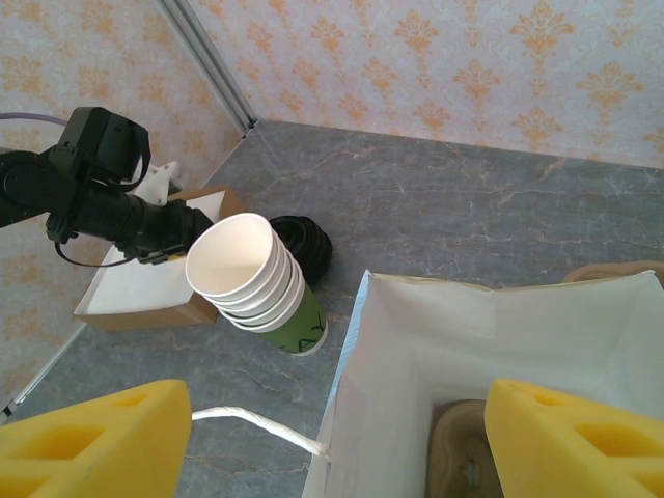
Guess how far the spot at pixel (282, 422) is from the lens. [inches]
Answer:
17.1 inches
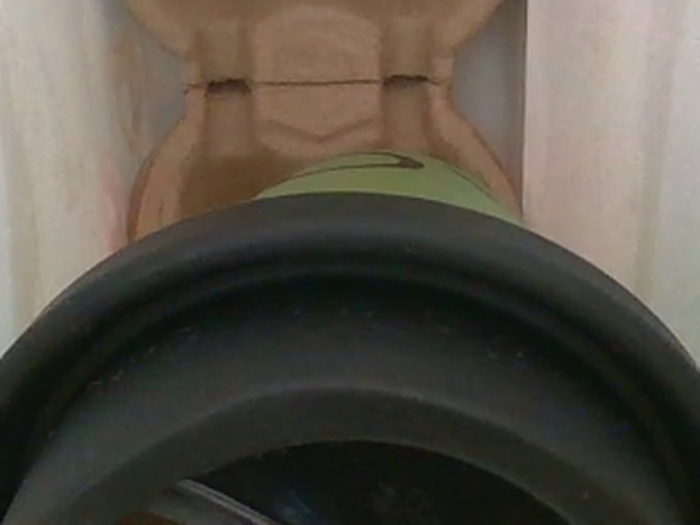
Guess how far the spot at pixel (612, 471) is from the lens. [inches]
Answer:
2.9 inches
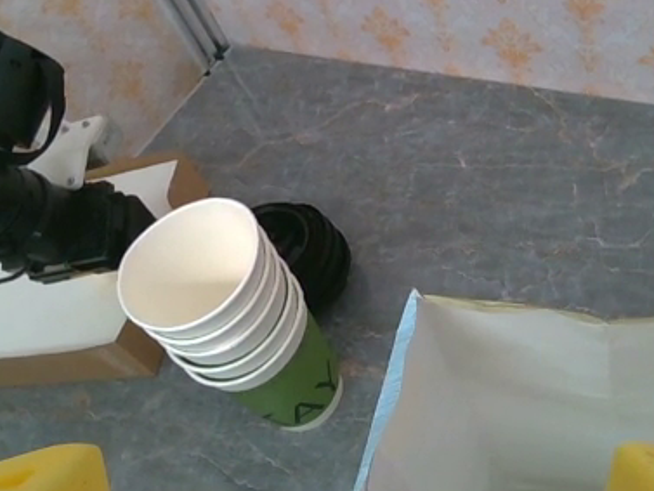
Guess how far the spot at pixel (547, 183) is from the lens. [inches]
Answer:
21.3 inches
